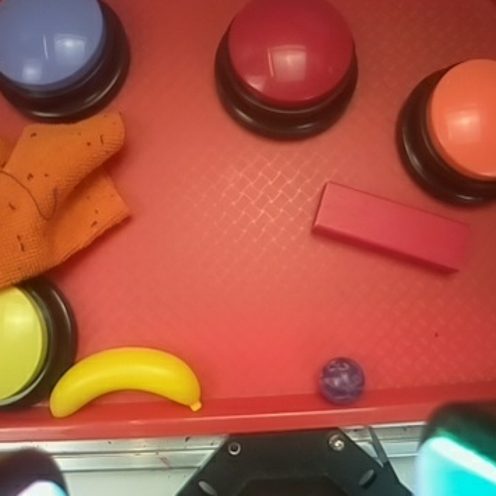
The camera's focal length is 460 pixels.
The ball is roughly 25 mm across.
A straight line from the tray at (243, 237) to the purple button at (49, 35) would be 164 mm long.
